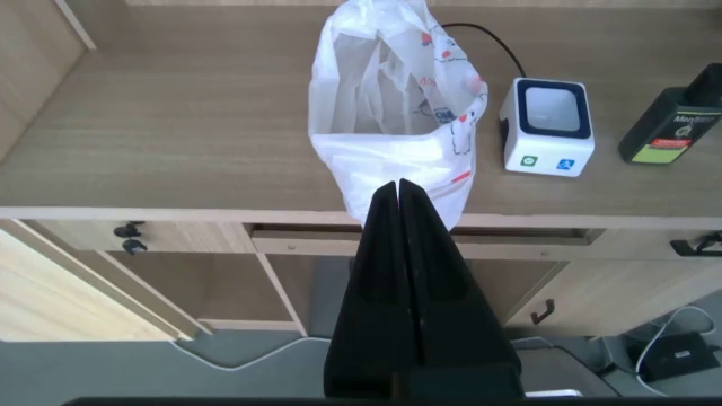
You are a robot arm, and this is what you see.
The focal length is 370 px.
<question>How far is it from pixel x=231, y=300 over to pixel x=653, y=323 (inches)?</question>
<answer>48.4 in</answer>
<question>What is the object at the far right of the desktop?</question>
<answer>It is a dark bottle with a red and green label.</answer>
<question>Compute the depth of pixel x=653, y=323 in camera coordinates. Give it in inches.</question>
<answer>About 42.7 in from the camera.</answer>
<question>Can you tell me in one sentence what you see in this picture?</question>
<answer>I see a wooden desk with a drawer and cupboards, holding an open white plastic bag, a small white box-shaped device with a dark-framed top and a dark bottle, with my black gripper pointing towards it.</answer>
<question>In terms of depth, which comes first from the camera: the white shopping bag near x=395, y=114 or the white barcode scanner near x=545, y=124?</question>
<answer>The white barcode scanner, by the look of it.</answer>
<question>Estimate how far the white barcode scanner near x=545, y=124 lies from pixel x=619, y=356 in the physical scene. Give it in inches.</question>
<answer>Just about 36.6 in.</answer>
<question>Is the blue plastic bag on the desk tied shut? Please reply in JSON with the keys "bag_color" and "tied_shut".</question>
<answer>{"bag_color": "white, not blue", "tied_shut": false}</answer>
